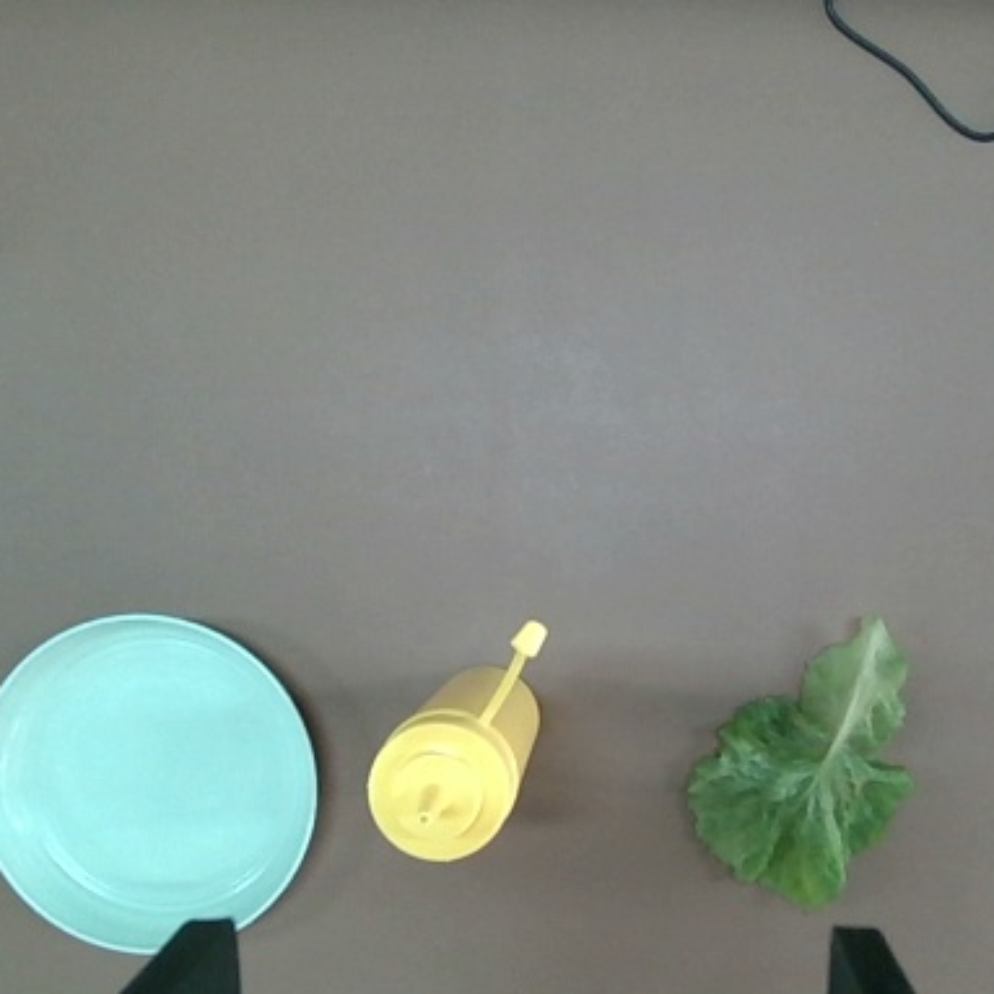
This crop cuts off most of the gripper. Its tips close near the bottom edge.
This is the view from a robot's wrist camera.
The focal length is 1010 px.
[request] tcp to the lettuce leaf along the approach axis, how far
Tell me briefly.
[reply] Approximately 40.4 centimeters.
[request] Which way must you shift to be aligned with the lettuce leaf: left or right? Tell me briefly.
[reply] My answer: right.
